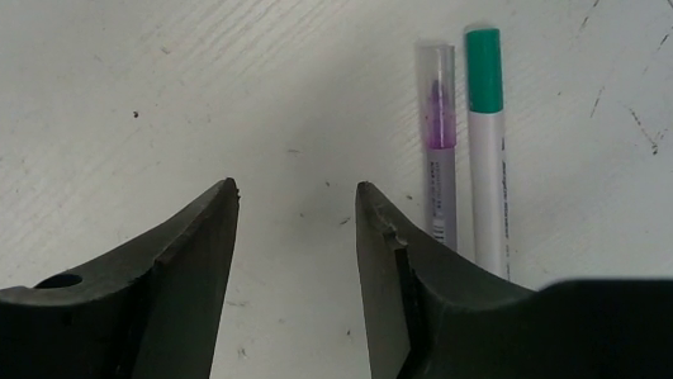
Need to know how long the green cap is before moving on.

About 0.031 m.

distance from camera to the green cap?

About 0.183 m.

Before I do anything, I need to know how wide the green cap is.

About 0.012 m.

